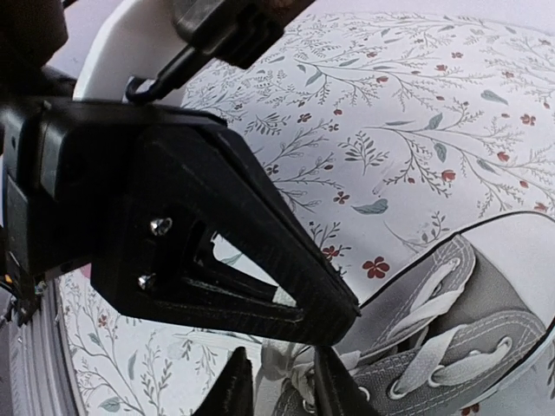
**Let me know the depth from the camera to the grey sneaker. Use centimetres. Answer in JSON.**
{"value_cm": 10}

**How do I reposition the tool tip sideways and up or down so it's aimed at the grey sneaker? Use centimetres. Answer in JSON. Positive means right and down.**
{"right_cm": 7, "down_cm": 0}

